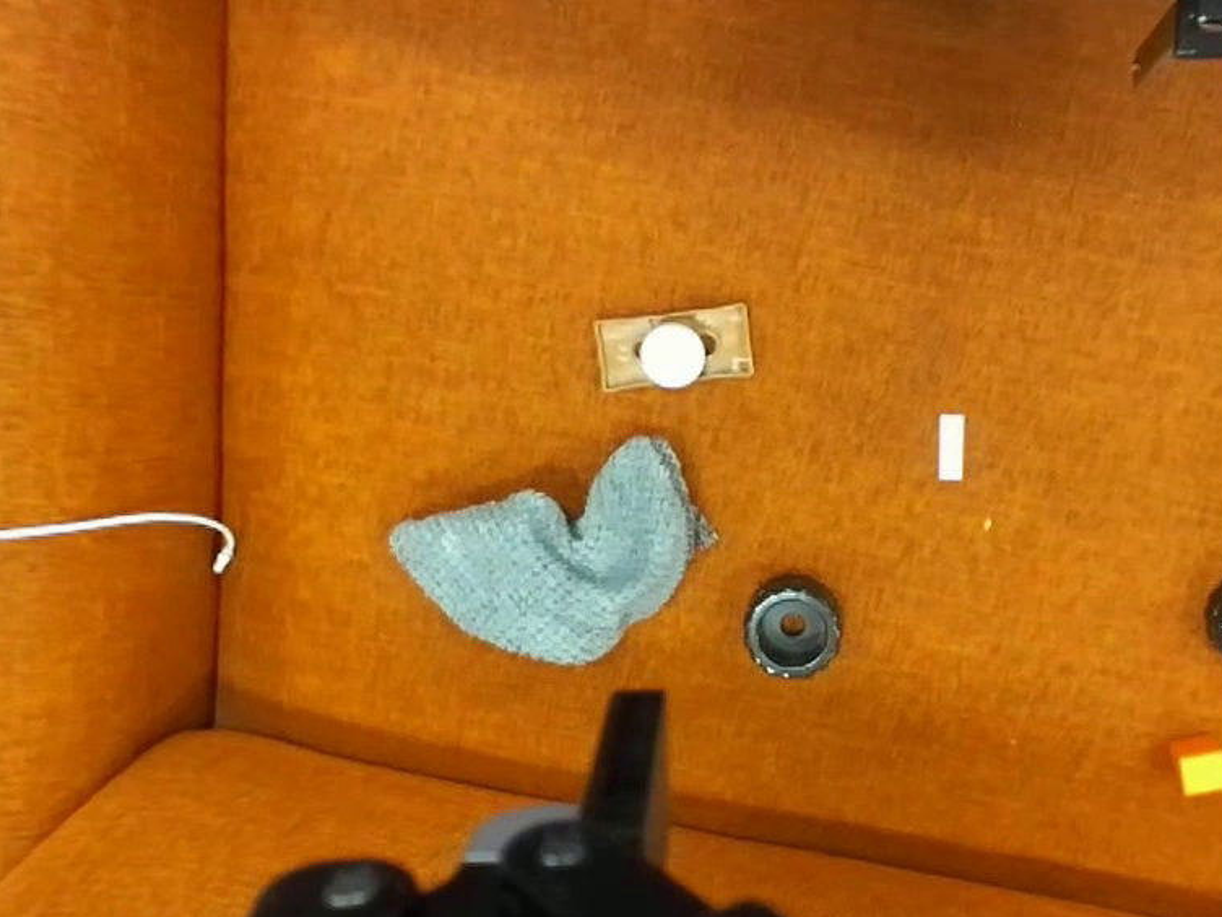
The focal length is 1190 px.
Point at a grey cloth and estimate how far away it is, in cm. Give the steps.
Pixel: (550, 560)
Edges: (442, 611), (693, 521)
Apparent size = √((693 − 442)² + (611 − 521)²) = 267 px
Real size ≈ 16.4 cm
Distance = focal length × real size ÷ apparent size = 1190 × 16.4 ÷ 267 = 73.1 cm
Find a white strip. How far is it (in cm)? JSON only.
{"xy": [949, 447], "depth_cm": 71.8}
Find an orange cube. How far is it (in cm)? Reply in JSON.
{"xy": [1200, 769], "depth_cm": 72.4}
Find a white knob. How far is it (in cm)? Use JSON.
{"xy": [675, 356], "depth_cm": 70.6}
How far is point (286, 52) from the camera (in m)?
0.697
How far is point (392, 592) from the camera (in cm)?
76.9
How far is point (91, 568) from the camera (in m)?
0.689
